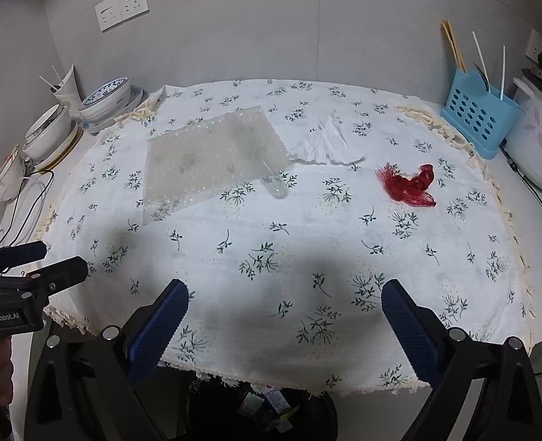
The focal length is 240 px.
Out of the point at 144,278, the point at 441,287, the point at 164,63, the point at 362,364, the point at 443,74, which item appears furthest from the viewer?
the point at 164,63

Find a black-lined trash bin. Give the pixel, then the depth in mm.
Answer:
(273, 423), 449 mm

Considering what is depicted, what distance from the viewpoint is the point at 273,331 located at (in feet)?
0.710

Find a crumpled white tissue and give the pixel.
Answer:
[328, 143]

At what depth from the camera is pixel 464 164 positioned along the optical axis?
319mm

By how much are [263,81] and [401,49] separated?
0.322 m

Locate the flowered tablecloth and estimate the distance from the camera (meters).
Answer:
[281, 235], 0.276 meters

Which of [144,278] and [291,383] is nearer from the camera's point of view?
[291,383]

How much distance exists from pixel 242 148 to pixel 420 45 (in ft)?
1.439

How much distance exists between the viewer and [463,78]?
0.295m

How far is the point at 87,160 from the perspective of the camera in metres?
0.398

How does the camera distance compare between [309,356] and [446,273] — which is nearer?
[309,356]

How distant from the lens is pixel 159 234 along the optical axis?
0.951ft

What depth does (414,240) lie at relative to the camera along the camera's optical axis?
0.254m

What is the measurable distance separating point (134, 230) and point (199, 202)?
10.3cm

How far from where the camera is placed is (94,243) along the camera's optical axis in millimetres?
290

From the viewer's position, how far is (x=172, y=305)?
0.309 feet

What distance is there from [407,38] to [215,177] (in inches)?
18.73

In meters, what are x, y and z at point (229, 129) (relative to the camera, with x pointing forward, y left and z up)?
(0.395, 0.073, 0.157)

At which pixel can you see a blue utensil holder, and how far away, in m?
(477, 118), 0.308 m

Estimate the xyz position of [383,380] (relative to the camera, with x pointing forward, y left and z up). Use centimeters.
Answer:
(17.7, -10.5, -15.6)
